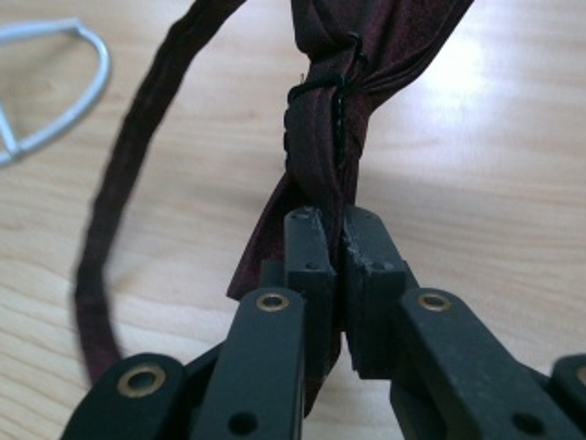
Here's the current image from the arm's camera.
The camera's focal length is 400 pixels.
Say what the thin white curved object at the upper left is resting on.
The white curved object is resting on a light wood-grain surface.

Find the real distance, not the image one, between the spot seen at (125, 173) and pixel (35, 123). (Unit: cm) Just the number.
7.3

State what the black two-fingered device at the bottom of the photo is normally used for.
It is a gripper, used for grasping and holding objects.

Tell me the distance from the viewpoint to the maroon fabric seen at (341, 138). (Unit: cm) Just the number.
10.0

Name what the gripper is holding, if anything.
dark maroon fabric

